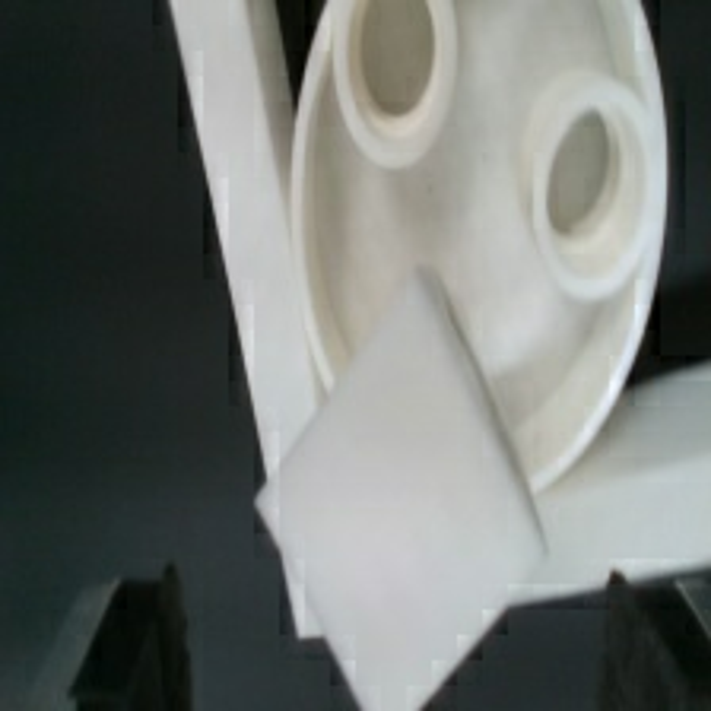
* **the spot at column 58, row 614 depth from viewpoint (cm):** 22.5
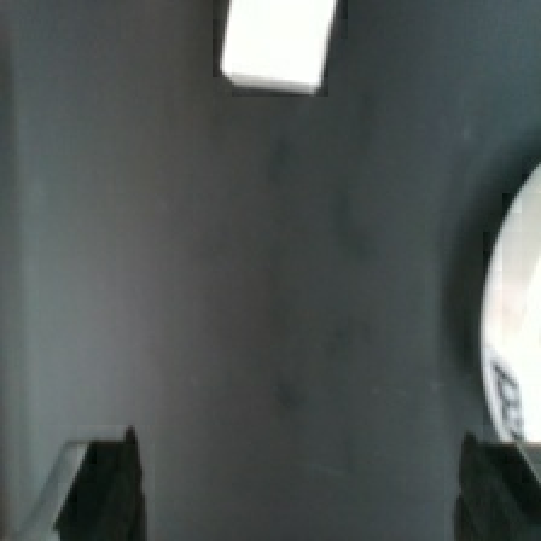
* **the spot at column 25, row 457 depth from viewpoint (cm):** 19.2
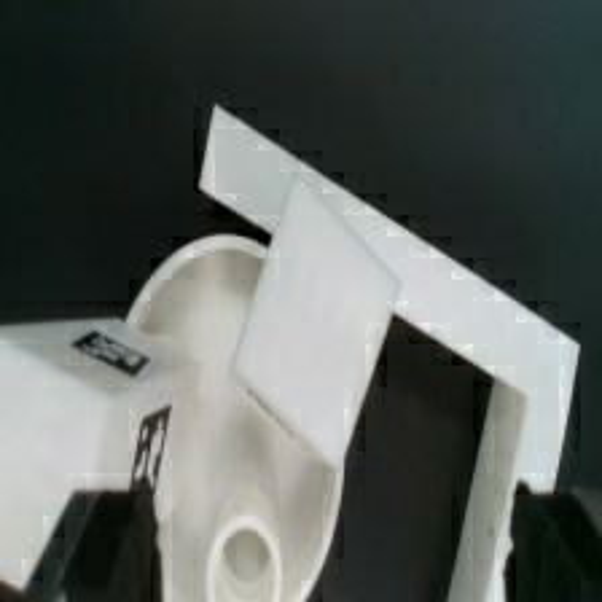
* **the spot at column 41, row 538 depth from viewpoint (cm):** 11.3
